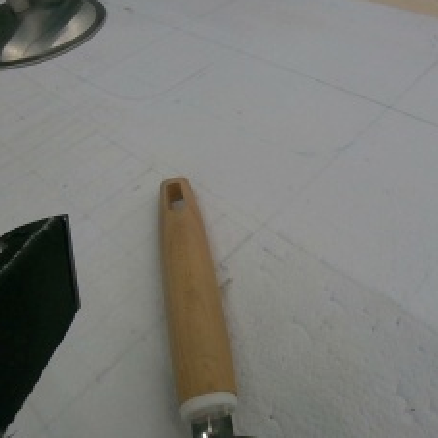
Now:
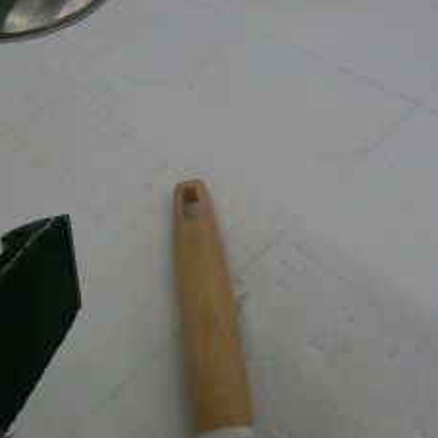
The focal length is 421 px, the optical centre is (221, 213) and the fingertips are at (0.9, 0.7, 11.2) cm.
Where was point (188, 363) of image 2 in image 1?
[172, 340]
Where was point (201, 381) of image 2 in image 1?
[184, 351]
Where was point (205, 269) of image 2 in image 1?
[189, 253]
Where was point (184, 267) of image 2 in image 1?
[169, 253]
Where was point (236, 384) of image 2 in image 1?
[219, 354]
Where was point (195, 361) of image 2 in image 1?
[179, 334]
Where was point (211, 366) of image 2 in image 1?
[194, 337]
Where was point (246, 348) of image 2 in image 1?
[230, 328]
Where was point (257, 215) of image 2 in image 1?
[240, 208]
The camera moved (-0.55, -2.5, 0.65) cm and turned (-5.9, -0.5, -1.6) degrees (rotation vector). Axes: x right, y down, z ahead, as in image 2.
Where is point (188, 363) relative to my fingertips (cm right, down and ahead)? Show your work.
Same point in image 1: (172, 340)
Lens distortion: small
Corrected for the turn = (172, 340) rotated by (5.9, 0.5, 1.6) degrees = (174, 293)
Parallax in y = 293 - 363 = -70 px
Pixels from centre = 293 - 213 = 80 px
Depth = (focal length * move down - pixels from centre * move ahead) / parallax = (421 * (-2.5) - 80 * 0.65) / (-70) = (-1052.5 - 52) / (-70) = -1104.5 / (-70) = 15.8 cm
Right of the camera = (x - centre x) * depth / focal length = (188 - 221) * 15.8 / 421 = -1.2 cm
Down from the camera = (y - centre y) * depth / focal length = (363 - 213) * 15.8 / 421 = 5.6 cm
From the fingertips = (right, down, depth) - fingertips = (-1.2, 5.6, 15.8) - (0.9, 0.7, 11.2) = (-2.1, 4.9, 4.6) cm
Is that point where the fingertips would close? no
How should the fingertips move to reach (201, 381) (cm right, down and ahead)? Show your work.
Same point in image 1: (184, 351)
Lens distortion: small
Corrected for the turn = (184, 351) rotated by (5.9, 0.5, 1.6) degrees = (186, 303)
Parallax in y = 303 - 381 = -78 px
Pixels from centre = 303 - 213 = 90 px
Depth = (focal length * move down - pixels from centre * move ahead) / parallax = (421 * (-2.5) - 90 * 0.65) / (-78) = (-1052.5 - 58.5) / (-78) = -1111 / (-78) = 14.2 cm
Right of the camera = (x - centre x) * depth / focal length = (201 - 221) * 14.2 / 421 = -0.7 cm
Down from the camera = (y - centre y) * depth / focal length = (381 - 213) * 14.2 / 421 = 5.7 cm
From the fingertips = (right, down, depth) - fingertips = (-0.7, 5.7, 14.2) - (0.9, 0.7, 11.2) = (-1.6, 5.0, 3.0) cm
Is that point where the fingertips would close? no
